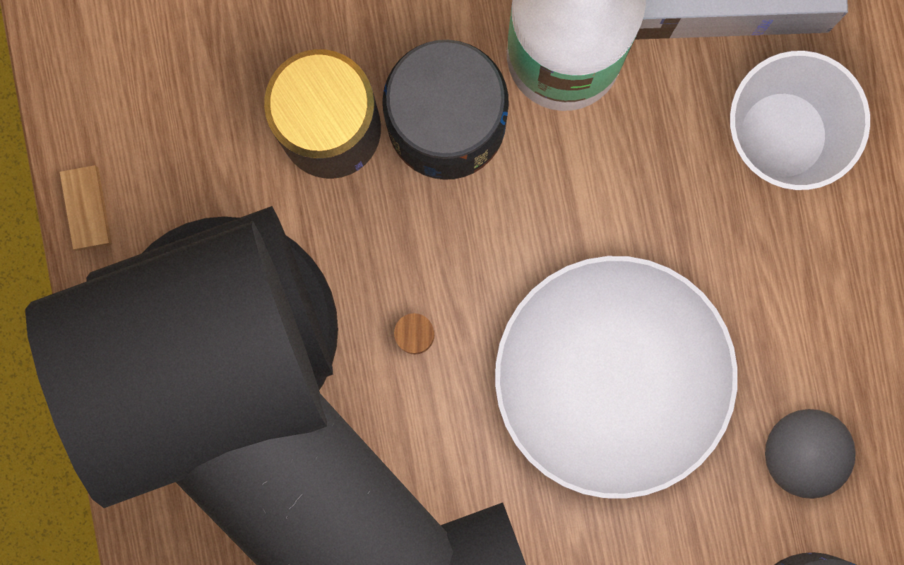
Query: Depth to the jar at (445, 109), please. (in m) Leave out the unit.
Result: 1.33
Query: How far away from the viewer does the bowl at (616, 377) sit, in m? Leave out the unit.
Result: 1.42
Query: camera to the ball at (810, 453) distance pls
(in m) Leave out the unit.
Result: 1.37
Query: what depth is the cylinder at (414, 333) at
(in m) Leave out the unit.
Result: 1.40
Query: Is pixel (660, 407) nearer than 3.1 metres to the camera or not?
Result: yes
Query: Say the depth of pixel (27, 376). (in m) Leave out the unit.
Result: 2.12
Query: ok so pixel (310, 409) and pixel (825, 79), which one is further away from the camera in this shot
Result: pixel (825, 79)
Query: Estimate the camera's range to pixel (523, 376). (in m) Leave out the unit.
Result: 1.41
